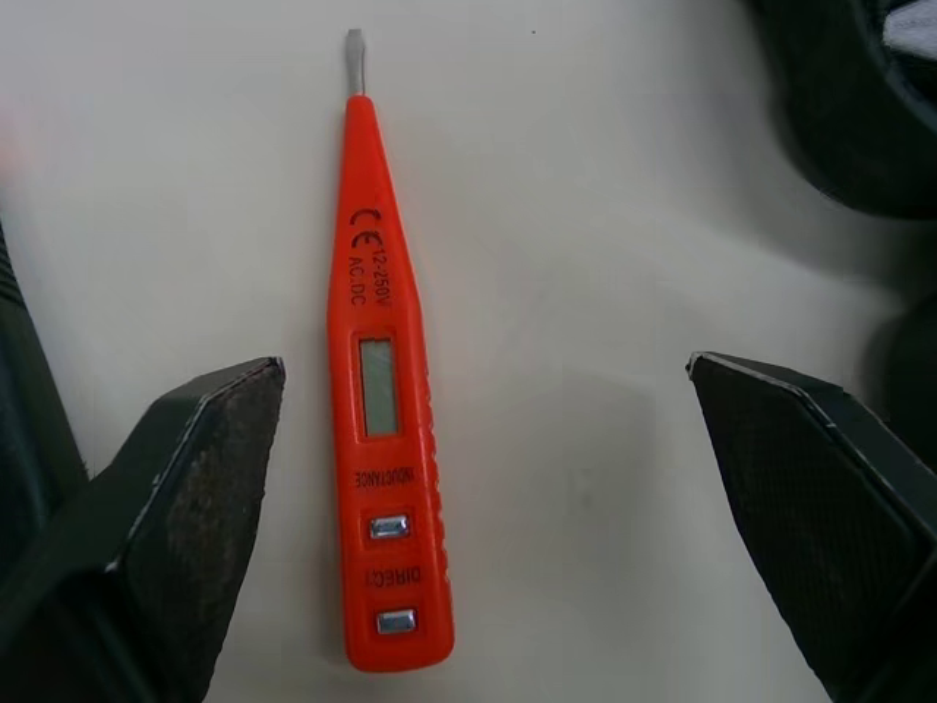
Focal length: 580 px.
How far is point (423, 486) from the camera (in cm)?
9.8
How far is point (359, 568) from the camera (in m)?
0.093
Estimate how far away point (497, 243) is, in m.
0.114
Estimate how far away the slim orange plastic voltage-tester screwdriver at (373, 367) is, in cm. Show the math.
Actual size ≈ 10.6 cm
Opposite edges: (347, 105), (403, 669)
Apparent size = √((403 − 347)² + (669 − 105)²) = 567 px
Distance = focal length × actual size / apparent size = 580 × 10.6 / 567 = 10.8 cm
